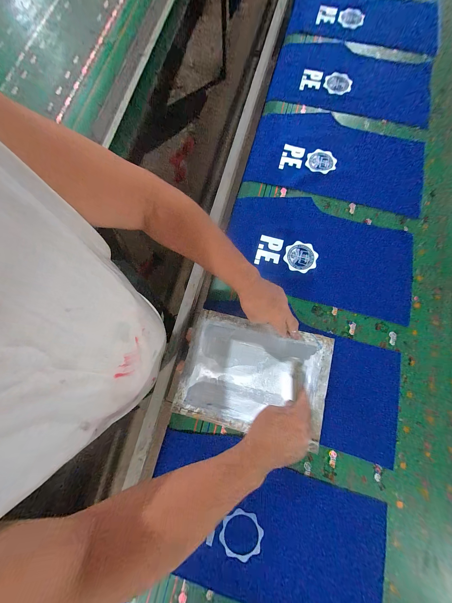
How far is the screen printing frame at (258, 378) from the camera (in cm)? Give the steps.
Edge pixels: (185, 358), (326, 395)
True size ~ 34.8 cm
Size in pixels = sqrt((326 - 185)**2 + (395 - 358)**2) = 146 px
Focal length ~ 200 px
Distance = focal length * true size / size in pixels = 200 * 34.8 / 146 = 47.7 cm
